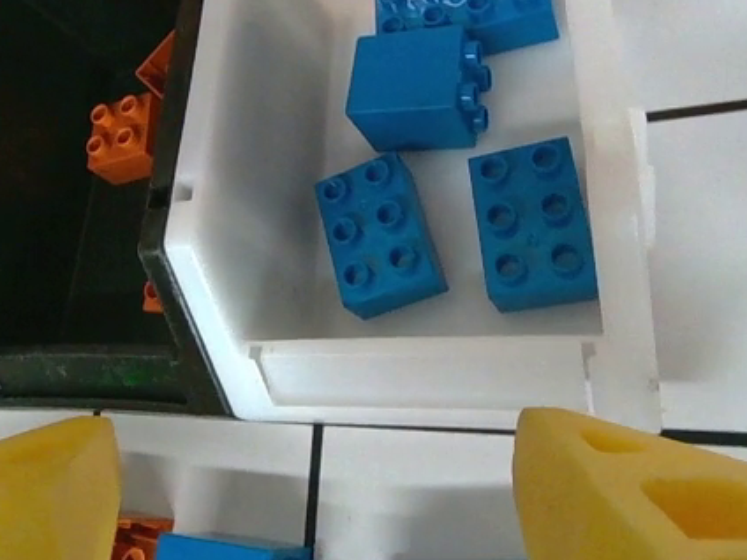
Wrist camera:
Judging by the image, which way, down or up, should the blue brick at column 381, row 249 go to reach the orange lego at column 118, row 147? up
Where the blue brick at column 381, row 249 currently is, that's where the black container at column 18, row 270 should go; what's the move in the camera's left/right, up/down and forward/back directions? Use inches. 6 inches to the right, 1 inch up, 2 inches back
Getting the blue brick at column 381, row 249 to the orange lego at column 118, row 147 means moving it which way on screen, right or left? left
